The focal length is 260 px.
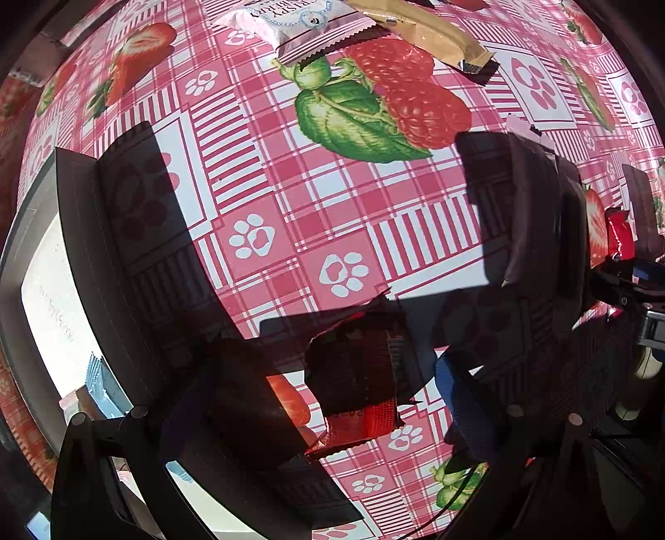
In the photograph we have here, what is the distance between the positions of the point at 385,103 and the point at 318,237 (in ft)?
0.234

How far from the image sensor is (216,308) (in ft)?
0.344

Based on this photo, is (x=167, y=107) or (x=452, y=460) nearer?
(x=167, y=107)

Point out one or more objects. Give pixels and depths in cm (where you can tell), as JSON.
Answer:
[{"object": "box", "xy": [79, 266]}, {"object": "tablecloth", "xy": [291, 175], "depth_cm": 9.8}, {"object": "red snack packet", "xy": [353, 382], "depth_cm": 8.4}]

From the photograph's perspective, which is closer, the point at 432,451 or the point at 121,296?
the point at 121,296

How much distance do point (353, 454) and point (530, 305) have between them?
0.125 meters

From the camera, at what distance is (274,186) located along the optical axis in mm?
98

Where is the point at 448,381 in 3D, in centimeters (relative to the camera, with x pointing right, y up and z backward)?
(5.0, -4.0, -9.0)

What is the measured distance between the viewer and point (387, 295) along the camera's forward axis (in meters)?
0.104

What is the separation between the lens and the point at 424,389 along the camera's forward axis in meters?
0.110

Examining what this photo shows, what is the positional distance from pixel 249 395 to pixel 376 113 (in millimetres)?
143

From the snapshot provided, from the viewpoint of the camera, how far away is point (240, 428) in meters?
0.112

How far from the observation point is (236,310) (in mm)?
105

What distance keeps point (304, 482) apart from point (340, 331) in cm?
10.7

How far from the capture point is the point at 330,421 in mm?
83

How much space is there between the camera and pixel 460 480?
0.119 m

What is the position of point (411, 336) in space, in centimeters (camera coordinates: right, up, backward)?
(3.7, -2.3, -10.6)
